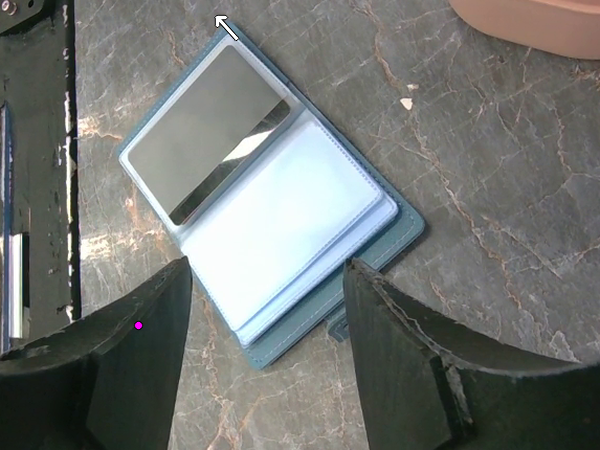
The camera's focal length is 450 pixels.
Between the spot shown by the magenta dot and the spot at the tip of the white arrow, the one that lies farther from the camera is the spot at the tip of the white arrow.
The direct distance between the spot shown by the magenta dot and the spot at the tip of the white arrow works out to 219 mm.
